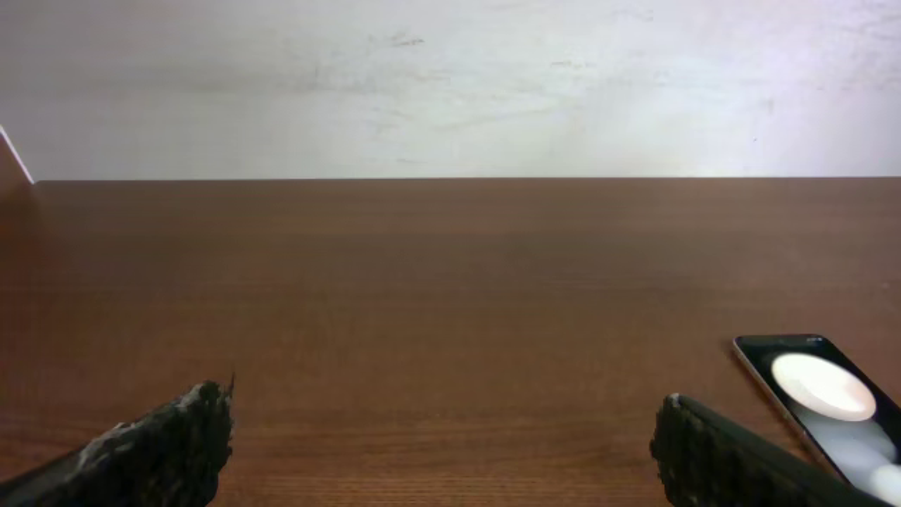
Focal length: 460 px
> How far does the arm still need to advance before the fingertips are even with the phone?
14.5 centimetres more.
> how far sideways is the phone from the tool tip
Close to 24.8 centimetres right.
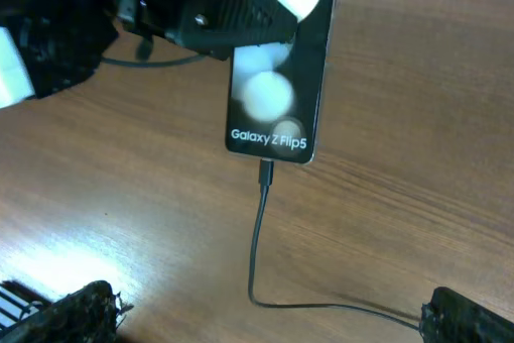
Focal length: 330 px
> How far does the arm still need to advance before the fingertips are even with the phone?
16.0 centimetres more.
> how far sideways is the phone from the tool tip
Close to 0.2 centimetres right.
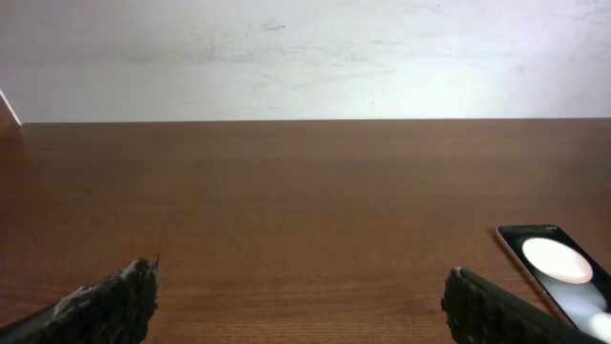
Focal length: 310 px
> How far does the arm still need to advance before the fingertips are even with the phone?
14.1 centimetres more.
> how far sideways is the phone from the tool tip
Close to 24.6 centimetres right.
